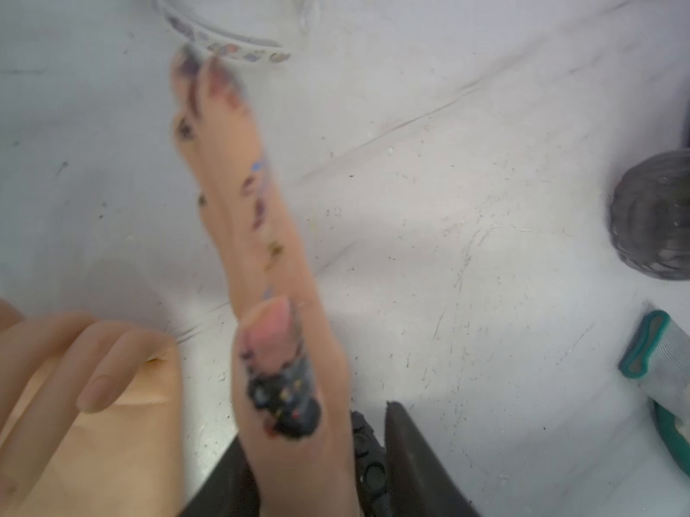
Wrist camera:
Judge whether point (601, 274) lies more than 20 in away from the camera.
Nope.
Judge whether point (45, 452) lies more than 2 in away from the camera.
Yep.
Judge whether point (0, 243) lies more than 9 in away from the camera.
Nope.
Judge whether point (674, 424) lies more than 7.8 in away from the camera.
Yep.
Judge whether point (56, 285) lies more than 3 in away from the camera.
Yep.
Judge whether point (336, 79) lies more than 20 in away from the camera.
Nope.
